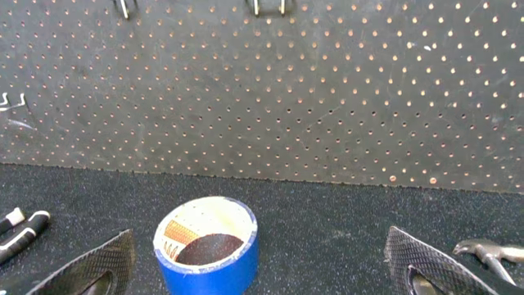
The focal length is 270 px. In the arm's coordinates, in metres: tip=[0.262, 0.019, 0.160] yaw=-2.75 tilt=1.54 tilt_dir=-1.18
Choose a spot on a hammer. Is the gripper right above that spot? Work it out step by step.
Hammer: pixel (490, 252)
Spot straight below the gripper: below the picture
Error right in the picture ≈ 0.219 m
Error up in the picture ≈ 0.105 m
Picture right, in the arm's axes = (cos(yaw), sin(yaw)) = (cos(-2.75), sin(-2.75)) = (-0.924, -0.382)
Picture up, in the arm's axes = (-sin(yaw), cos(yaw)) = (0.382, -0.924)
Move = error right × picture right + error up × picture up = 0.219 × (-0.924, -0.382) + 0.105 × (0.382, -0.924) = (-0.162, -0.181) m
Target = tip + move = (0.262, 0.019) + (-0.162, -0.181) = (0.100, -0.162) m
Distance to move = √((-0.162)² + (-0.181)²) = 0.243 m
Lined up (within 0.02 m)? 0.243 ≥ 0.02, so no
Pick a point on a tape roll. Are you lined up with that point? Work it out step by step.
Tape roll: pixel (211, 215)
Spot straight below the gripper: below the picture
Error right in the picture ≈ -0.055 m
Error up in the picture ≈ 0.135 m
Picture right, in the arm's axes = (cos(yaw), sin(yaw)) = (cos(-2.75), sin(-2.75)) = (-0.924, -0.382)
Picture up, in the arm's axes = (-sin(yaw), cos(yaw)) = (0.382, -0.924)
Move = error right × picture right + error up × picture up = -0.055 × (-0.924, -0.382) + 0.135 × (0.382, -0.924) = (0.102, -0.104) m
Target = tip + move = (0.262, 0.019) + (0.102, -0.104) = (0.364, -0.085) m
Distance to move = √(0.102² + (-0.104)²) = 0.146 m
Lined up (within 0.02 m)? 0.146 ≥ 0.02, so no
